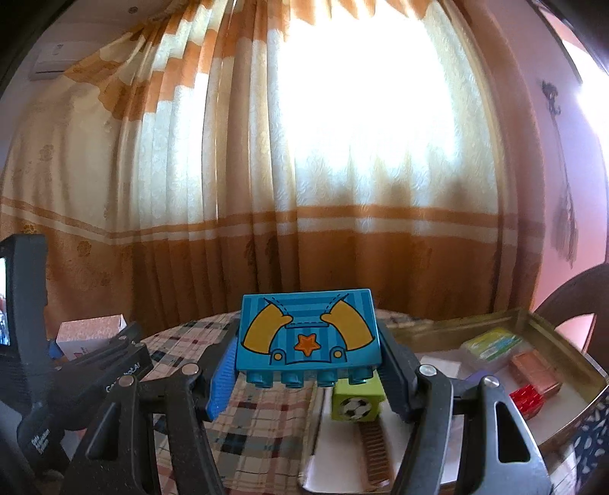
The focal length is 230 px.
what is distance between the brown comb located at (375, 453) and the green football cube located at (356, 402)
Answer:
47 millimetres.
Checking: how far is point (490, 295) from the green-yellow box located at (495, 343)?
Answer:
306 millimetres.
How far back from the lens is the green football cube located at (356, 402)?
Answer:
159 millimetres.
please estimate depth for the green-yellow box located at (495, 343)
Answer:
197 millimetres.
